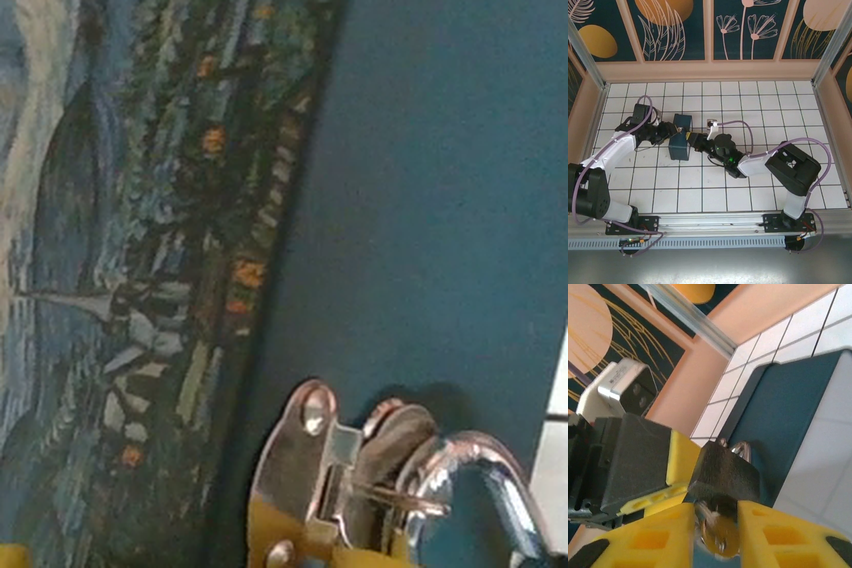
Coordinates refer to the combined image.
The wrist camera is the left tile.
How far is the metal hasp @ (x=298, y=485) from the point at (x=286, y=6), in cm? ~5.1 centimetres.
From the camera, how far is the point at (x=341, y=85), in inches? ~3.4 inches.
